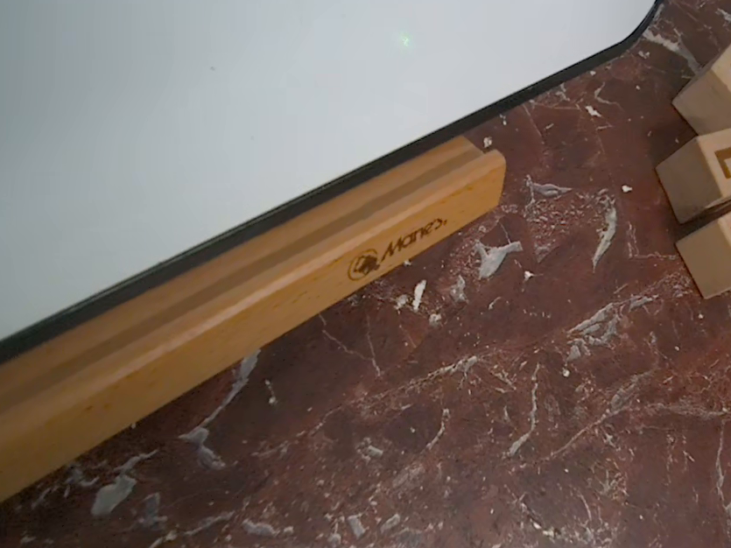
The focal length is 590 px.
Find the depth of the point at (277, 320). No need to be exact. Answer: 0.16 metres
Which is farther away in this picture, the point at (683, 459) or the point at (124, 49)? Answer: The point at (683, 459)
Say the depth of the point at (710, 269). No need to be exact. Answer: 0.26 metres
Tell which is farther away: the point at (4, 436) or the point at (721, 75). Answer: The point at (721, 75)
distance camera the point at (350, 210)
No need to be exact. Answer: 0.17 metres
